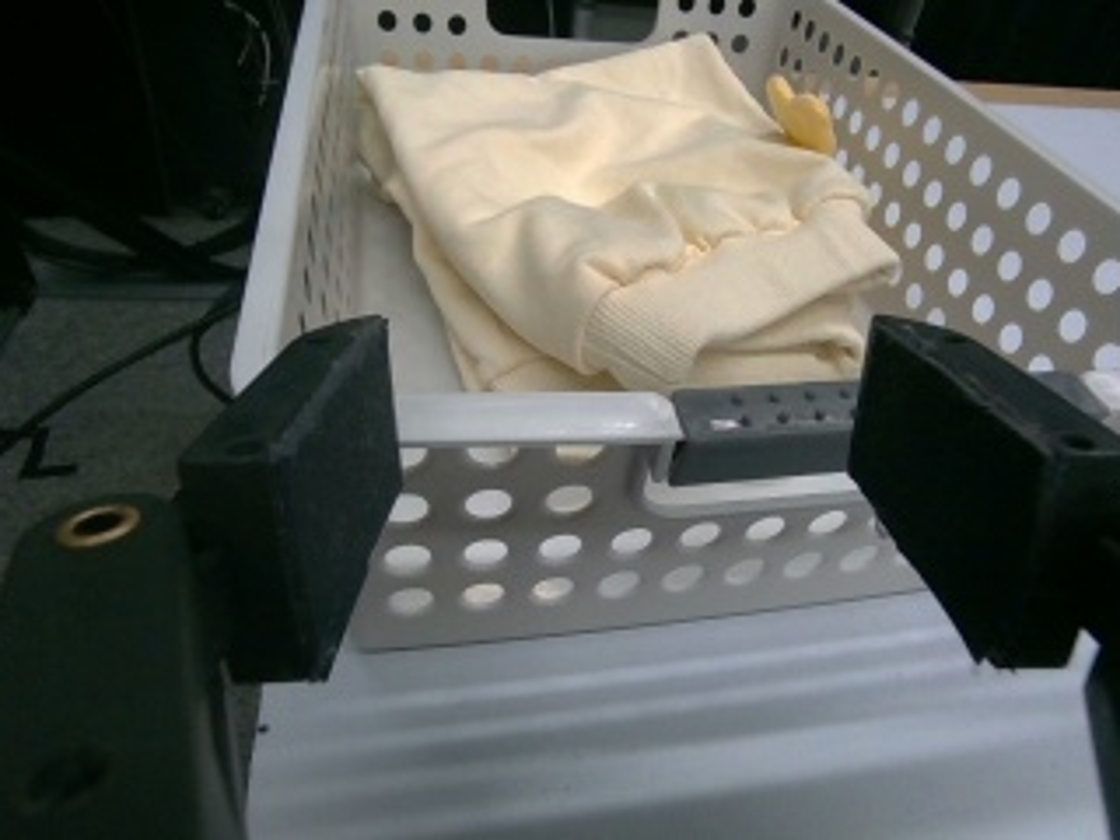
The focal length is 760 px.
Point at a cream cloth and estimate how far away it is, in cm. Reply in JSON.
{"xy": [645, 246], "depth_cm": 20.3}
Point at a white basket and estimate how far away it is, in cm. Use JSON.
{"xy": [540, 544], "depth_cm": 15.1}
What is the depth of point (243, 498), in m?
0.072
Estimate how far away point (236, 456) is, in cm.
7.1
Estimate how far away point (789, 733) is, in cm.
16.8
